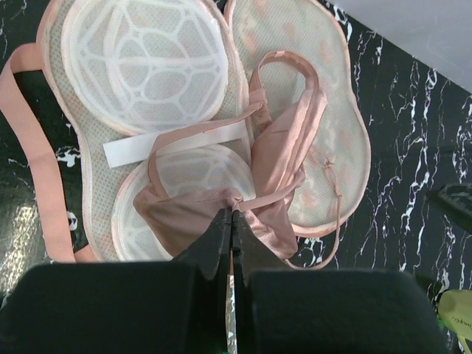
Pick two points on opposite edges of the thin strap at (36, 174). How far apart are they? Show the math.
True size ≈ 17.1 cm
Endpoints: (15, 50), (50, 257)
Size in the image = sqrt((50 - 15)^2 + (257 - 50)^2) = 210 px
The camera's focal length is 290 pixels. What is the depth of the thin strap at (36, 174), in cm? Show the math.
Distance from the camera = focal length * true size / size in the image = 290 * 17.1 / 210 = 23.6 cm
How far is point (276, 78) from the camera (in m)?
0.346
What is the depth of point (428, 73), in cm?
48.1
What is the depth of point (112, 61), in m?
0.260
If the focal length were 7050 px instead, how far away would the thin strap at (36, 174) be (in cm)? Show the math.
Distance from the camera = focal length * true size / size in the image = 7050 * 17.1 / 210 = 574.1 cm
